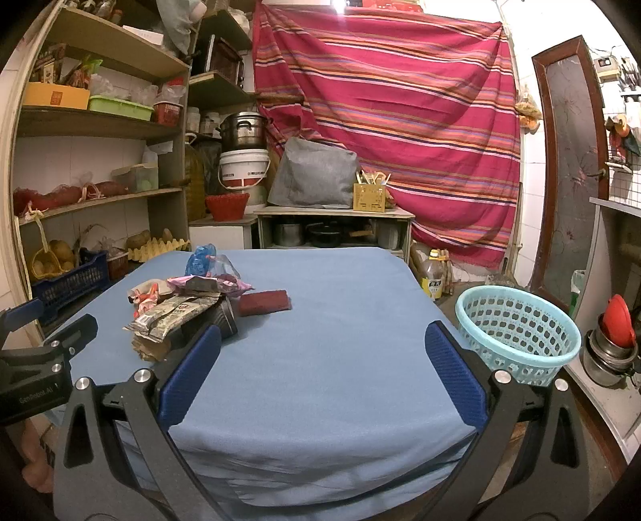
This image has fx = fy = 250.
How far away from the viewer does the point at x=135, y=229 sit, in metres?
roughly 1.000 m
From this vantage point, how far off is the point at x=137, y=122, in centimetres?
roughly 65.8 cm
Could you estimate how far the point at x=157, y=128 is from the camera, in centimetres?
roughly 80.7 cm
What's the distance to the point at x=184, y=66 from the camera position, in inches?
roughly 32.1 in
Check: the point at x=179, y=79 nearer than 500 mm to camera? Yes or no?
no
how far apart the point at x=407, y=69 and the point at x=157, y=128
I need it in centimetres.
roughly 144.6 cm
